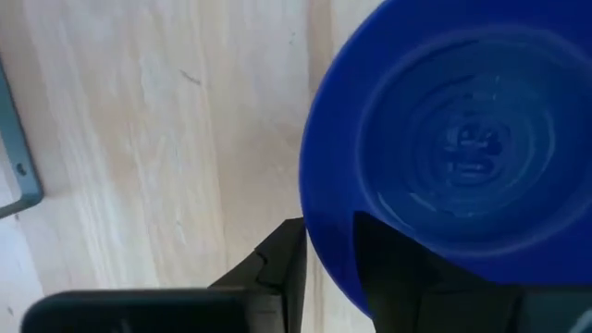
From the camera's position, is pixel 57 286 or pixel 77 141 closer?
pixel 77 141

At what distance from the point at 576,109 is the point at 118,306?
0.163 m

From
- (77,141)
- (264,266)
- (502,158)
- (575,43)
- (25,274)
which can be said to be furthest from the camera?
(25,274)

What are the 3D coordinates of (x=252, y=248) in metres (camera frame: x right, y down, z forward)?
(-0.027, 0.046, 0.176)

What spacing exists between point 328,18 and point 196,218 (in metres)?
0.127

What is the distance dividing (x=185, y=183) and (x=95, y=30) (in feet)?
0.278

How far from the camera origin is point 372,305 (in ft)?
0.280

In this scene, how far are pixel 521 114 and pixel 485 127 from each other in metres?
0.015

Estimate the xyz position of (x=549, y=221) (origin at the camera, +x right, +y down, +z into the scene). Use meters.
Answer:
(0.114, 0.023, 0.135)

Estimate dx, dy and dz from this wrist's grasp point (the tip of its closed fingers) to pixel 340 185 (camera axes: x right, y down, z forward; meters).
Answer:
(0.006, -0.013, 0.006)

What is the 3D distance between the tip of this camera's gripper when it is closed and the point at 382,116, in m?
0.048

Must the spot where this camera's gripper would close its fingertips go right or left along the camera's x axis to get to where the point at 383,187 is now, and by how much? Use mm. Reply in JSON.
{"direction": "right", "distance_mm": 28}

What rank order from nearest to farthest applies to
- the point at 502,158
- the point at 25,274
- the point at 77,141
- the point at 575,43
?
the point at 575,43, the point at 502,158, the point at 77,141, the point at 25,274

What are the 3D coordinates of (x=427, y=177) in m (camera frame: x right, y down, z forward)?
(0.059, 0.003, 0.135)

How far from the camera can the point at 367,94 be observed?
110 mm

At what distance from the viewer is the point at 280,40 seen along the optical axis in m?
0.133

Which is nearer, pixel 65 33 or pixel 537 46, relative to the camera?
pixel 537 46

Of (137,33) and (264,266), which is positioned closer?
(264,266)

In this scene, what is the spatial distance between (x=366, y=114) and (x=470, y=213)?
0.073m

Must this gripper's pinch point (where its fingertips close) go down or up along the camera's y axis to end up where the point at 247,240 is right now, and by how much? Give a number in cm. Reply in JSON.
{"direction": "down", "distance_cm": 2.2}

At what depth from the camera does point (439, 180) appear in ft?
0.447

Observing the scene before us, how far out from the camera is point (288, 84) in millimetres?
140

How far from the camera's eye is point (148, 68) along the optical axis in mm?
143

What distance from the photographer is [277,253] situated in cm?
7.3

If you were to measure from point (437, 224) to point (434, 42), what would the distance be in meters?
0.082

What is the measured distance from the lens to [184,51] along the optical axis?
0.451 feet

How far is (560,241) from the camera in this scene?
0.437 ft
